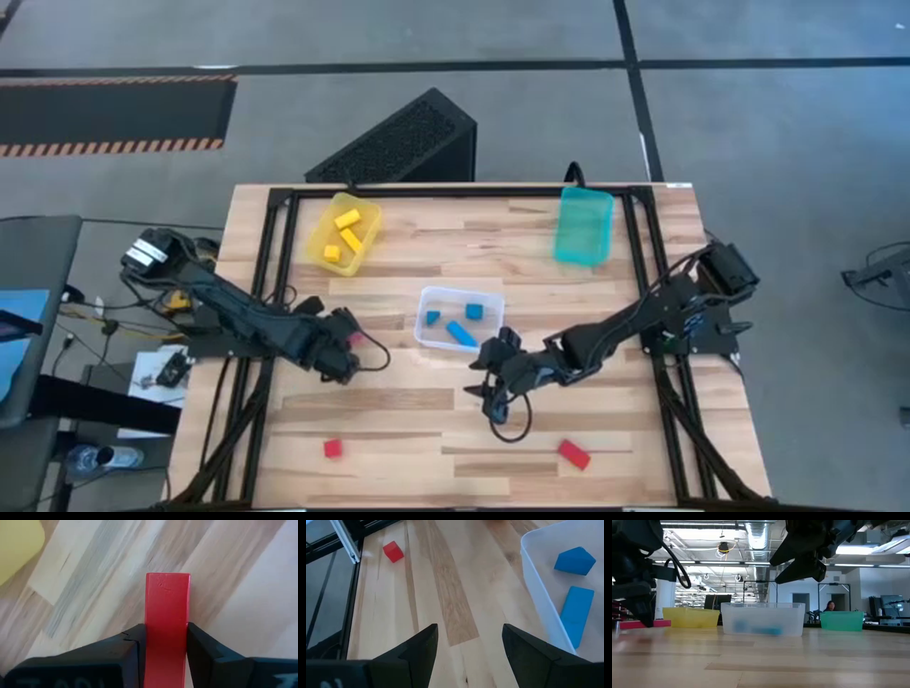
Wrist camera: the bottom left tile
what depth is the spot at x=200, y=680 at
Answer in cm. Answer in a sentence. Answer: Measured from the camera, the spot at x=200, y=680 is 7.7cm away.
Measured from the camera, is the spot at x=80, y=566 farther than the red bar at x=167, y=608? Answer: Yes.
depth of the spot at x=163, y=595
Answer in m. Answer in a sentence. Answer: From the lens, the spot at x=163, y=595 is about 0.097m away.
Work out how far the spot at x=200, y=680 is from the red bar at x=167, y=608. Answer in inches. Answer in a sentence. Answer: As the crow flies, the spot at x=200, y=680 to the red bar at x=167, y=608 is 1.7in.
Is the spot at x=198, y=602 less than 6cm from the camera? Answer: No.
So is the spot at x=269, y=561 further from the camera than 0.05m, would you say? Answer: Yes.
